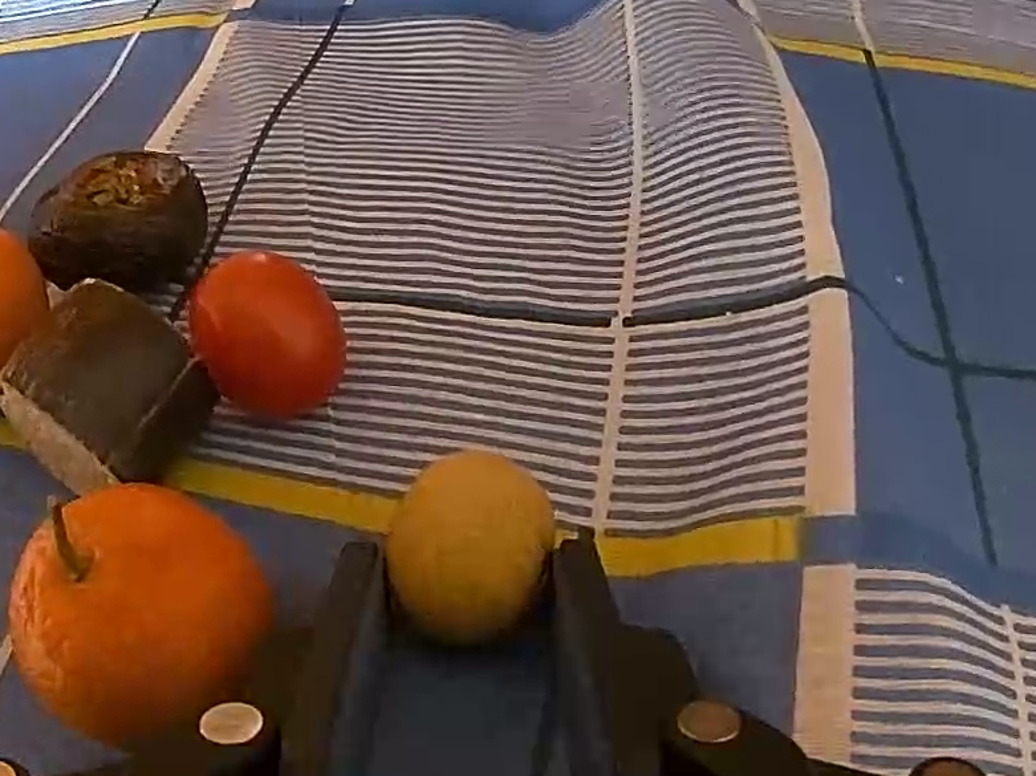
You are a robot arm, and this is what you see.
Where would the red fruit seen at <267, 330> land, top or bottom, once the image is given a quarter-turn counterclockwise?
bottom
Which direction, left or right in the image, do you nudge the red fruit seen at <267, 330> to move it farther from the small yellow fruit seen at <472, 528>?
left
